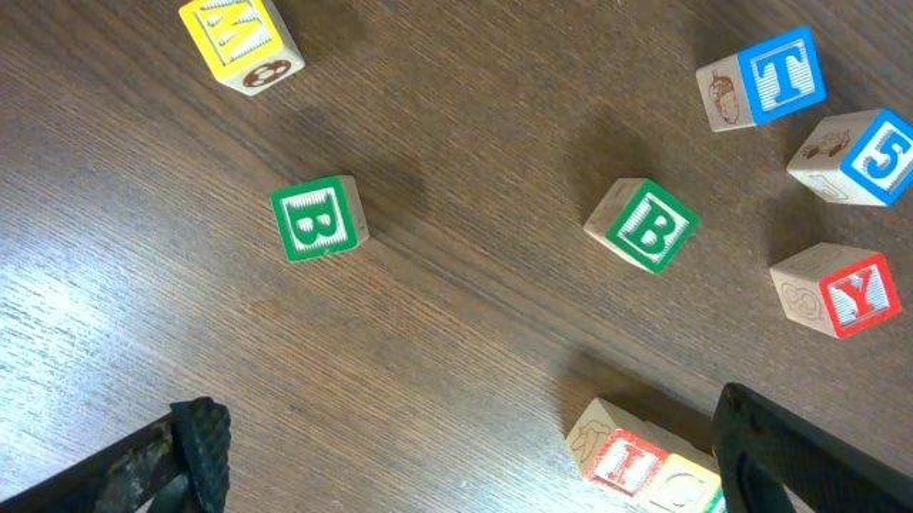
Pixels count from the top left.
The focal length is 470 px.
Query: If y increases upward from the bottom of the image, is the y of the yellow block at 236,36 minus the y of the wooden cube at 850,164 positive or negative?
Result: positive
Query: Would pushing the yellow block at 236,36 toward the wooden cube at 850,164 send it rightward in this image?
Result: yes
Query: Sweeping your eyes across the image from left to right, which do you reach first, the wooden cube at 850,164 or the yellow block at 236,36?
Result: the yellow block
